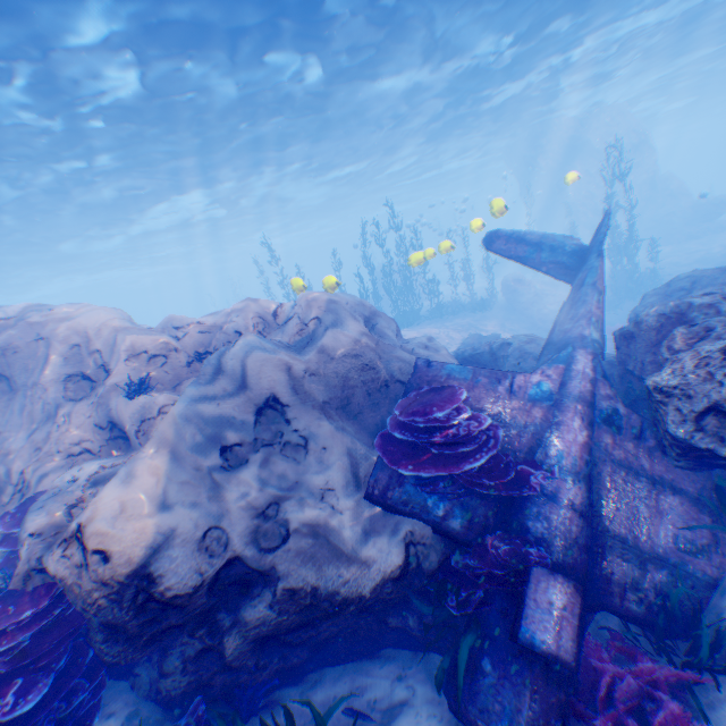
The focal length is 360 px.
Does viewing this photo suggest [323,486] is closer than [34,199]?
Yes

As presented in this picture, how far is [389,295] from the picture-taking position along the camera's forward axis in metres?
24.3

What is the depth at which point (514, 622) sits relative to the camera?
4.09 m

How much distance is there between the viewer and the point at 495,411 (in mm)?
5703

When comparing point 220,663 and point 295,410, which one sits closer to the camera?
point 220,663

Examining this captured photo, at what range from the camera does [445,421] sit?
491cm

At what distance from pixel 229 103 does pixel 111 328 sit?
1343 cm

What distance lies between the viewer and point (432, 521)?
5.02 meters

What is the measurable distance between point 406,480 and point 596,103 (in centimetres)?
3936

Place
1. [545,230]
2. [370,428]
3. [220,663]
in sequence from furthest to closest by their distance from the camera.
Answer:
[545,230] > [370,428] > [220,663]

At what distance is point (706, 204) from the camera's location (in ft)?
93.4

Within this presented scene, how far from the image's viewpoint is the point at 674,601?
415 cm

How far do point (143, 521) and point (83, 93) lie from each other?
52.7 feet

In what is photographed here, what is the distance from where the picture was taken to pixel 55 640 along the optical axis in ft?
13.8

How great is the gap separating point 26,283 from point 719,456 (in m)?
57.2

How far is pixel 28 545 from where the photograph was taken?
15.3ft

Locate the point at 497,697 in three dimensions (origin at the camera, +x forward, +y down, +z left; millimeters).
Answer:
(3852, 3545, -1426)

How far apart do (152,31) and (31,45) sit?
3320 mm

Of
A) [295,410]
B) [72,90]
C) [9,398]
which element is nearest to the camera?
[295,410]

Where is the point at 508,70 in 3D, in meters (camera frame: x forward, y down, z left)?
(20.03, -16.12, -8.04)

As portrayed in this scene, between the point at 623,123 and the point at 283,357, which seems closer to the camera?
the point at 283,357

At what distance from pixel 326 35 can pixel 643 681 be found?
18.5 meters

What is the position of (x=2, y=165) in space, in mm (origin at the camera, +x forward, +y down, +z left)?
(16062, -8759, 15937)
